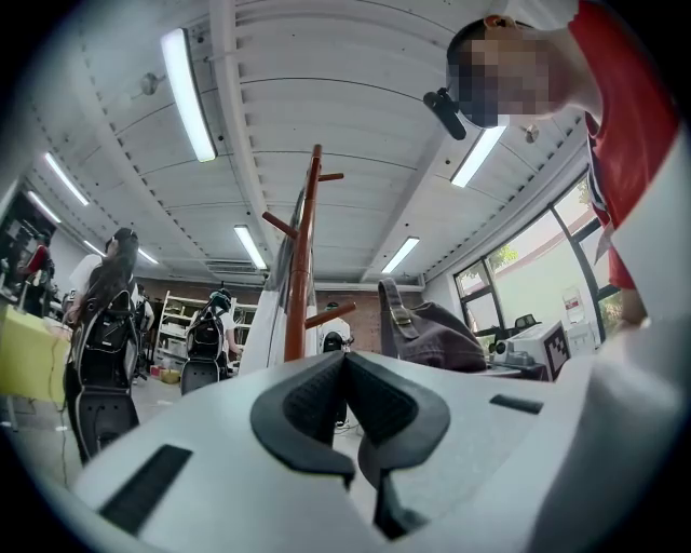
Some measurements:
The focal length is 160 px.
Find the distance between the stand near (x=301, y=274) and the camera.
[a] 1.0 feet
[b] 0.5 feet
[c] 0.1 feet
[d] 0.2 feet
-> [a] 1.0 feet
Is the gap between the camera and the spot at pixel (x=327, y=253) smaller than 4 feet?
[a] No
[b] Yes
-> [a] No
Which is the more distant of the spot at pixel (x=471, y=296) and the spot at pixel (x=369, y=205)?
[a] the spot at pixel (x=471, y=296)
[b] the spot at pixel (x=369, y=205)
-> [a] the spot at pixel (x=471, y=296)
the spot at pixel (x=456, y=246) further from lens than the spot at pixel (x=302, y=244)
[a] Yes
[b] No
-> [a] Yes
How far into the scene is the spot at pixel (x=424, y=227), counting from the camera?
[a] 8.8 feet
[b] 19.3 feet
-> [a] 8.8 feet
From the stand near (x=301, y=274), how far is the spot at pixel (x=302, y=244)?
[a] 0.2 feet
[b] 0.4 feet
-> [a] 0.2 feet
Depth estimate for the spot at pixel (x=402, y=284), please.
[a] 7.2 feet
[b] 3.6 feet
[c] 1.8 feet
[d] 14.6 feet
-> [d] 14.6 feet
